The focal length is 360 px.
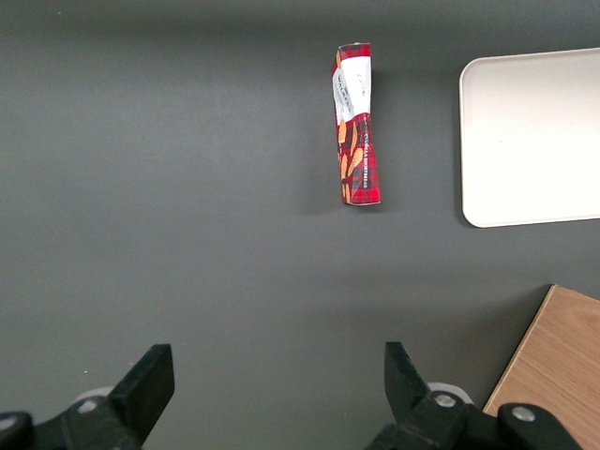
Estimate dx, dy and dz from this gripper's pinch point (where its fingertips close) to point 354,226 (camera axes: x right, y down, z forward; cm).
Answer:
(9.8, -5.8, 44.0)

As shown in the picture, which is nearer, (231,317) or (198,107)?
(198,107)

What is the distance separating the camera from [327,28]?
22.19 inches

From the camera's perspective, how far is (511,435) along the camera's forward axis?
90mm

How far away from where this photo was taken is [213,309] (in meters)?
0.624

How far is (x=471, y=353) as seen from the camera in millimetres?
631

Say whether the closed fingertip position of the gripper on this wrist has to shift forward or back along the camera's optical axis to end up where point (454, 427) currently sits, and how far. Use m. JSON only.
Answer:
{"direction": "back", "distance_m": 0.071}

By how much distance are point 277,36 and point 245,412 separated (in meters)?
0.639

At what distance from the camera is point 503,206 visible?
595 mm

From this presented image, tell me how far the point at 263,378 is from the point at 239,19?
0.595 meters

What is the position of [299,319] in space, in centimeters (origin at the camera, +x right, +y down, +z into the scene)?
(-0.5, 15.3, 62.5)

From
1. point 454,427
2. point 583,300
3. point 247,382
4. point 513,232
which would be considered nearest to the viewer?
point 454,427

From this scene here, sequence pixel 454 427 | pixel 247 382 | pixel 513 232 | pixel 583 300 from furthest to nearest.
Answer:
pixel 247 382, pixel 513 232, pixel 583 300, pixel 454 427

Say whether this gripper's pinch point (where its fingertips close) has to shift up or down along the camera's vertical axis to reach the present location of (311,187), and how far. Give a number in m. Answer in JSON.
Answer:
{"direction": "up", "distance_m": 0.122}

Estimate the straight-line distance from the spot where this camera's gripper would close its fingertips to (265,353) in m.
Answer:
0.500

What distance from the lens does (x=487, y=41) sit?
563 mm

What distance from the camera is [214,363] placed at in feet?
2.087

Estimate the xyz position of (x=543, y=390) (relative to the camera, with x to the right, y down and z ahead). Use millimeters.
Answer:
(359, 239, 539)

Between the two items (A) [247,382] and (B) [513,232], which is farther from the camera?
(A) [247,382]

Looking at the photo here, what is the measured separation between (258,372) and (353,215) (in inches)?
12.67

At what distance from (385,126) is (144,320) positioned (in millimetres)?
521

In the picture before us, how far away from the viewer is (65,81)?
0.575 metres

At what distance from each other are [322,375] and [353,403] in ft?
0.257

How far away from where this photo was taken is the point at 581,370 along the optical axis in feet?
1.638

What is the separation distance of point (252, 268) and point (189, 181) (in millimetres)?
177

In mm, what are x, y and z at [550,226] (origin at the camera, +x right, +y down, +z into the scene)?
(412, -6, 600)

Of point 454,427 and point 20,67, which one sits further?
point 20,67
